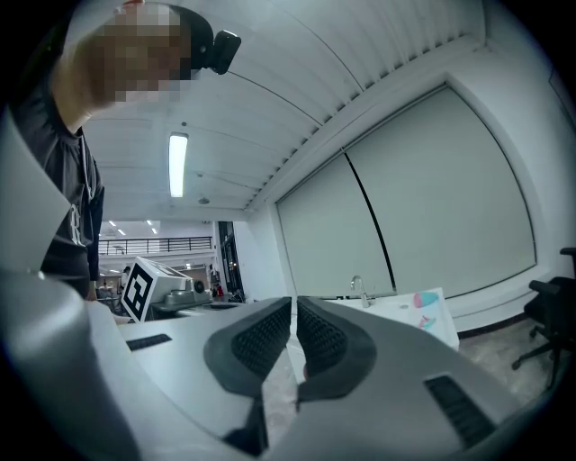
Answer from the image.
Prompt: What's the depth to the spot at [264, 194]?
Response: approx. 2.81 meters

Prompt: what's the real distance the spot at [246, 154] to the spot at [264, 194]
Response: approx. 1.04 meters

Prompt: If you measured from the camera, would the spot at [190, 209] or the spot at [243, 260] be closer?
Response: the spot at [190, 209]

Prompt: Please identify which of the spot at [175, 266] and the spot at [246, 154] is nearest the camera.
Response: the spot at [246, 154]

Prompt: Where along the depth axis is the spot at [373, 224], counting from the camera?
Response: approx. 1.51 meters

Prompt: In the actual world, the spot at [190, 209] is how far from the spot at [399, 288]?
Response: approx. 4.04 meters

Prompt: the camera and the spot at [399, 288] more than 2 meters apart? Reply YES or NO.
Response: NO

